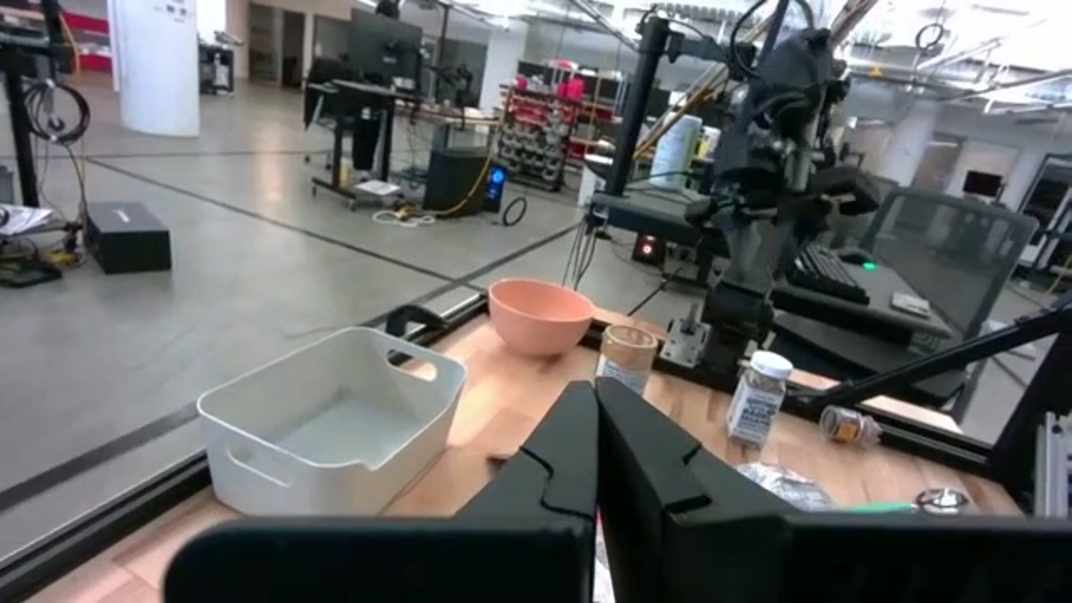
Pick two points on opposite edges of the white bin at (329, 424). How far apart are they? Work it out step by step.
Actual size ≈ 19.1 cm
Edge pixels: (203, 422), (449, 422)
Apparent size = 449 - 203 = 246 px
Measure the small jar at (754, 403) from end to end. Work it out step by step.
Actual size ≈ 11.7 cm
Edge pixels: (738, 444), (776, 353)
Apparent size = √((776 - 738)² + (444 - 353)²) = 99 px
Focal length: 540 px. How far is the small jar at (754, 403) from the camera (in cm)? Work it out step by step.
Distance = focal length × actual size / apparent size = 540 × 11.7 / 99 = 63.8 cm
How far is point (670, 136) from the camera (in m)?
1.51
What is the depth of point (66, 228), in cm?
278.7
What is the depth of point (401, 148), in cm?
532.4
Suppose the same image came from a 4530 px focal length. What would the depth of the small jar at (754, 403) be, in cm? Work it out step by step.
Distance = focal length × actual size / apparent size = 4530 × 11.7 / 99 = 535.4 cm
